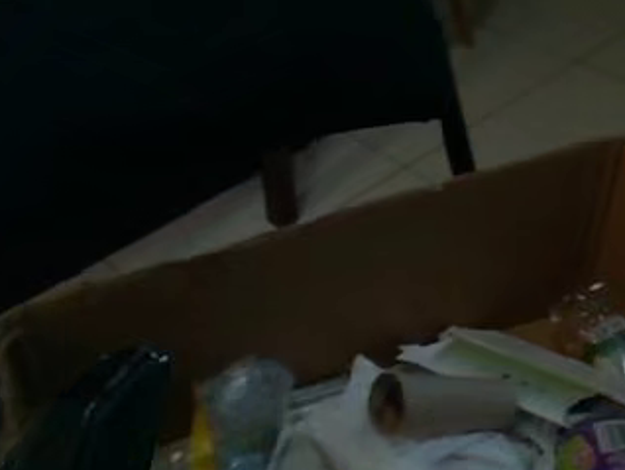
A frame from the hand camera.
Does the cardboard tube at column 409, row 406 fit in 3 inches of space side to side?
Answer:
yes
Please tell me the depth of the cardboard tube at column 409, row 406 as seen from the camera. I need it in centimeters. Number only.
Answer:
49.5
